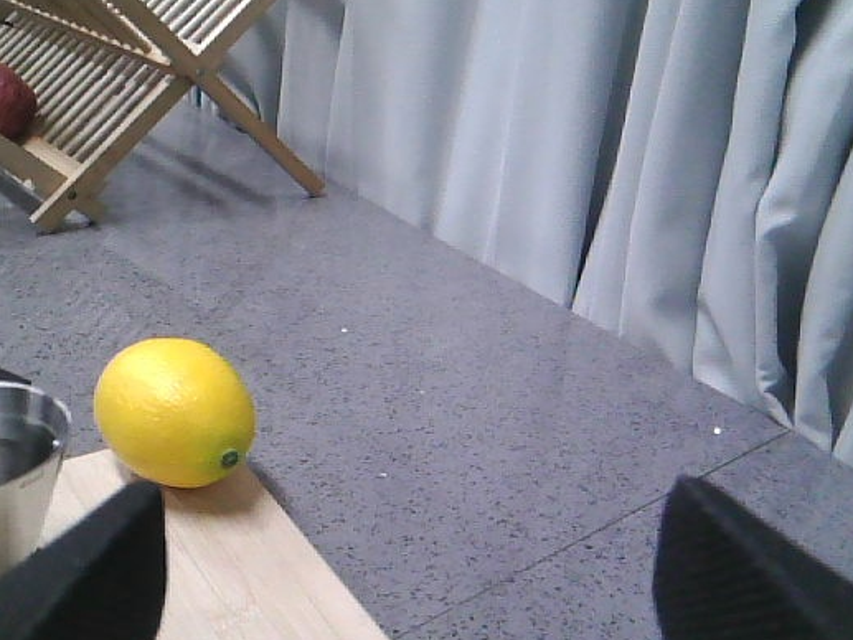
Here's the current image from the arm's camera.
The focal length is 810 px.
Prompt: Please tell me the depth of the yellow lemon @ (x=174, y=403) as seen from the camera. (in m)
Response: I'd estimate 0.357 m.

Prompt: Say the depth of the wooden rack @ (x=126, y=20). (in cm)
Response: About 70.5 cm from the camera.

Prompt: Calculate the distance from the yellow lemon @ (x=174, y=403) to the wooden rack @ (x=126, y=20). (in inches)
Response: It comes to 18.9 in.

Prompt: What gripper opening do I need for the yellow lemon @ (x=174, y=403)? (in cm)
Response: 7.2 cm

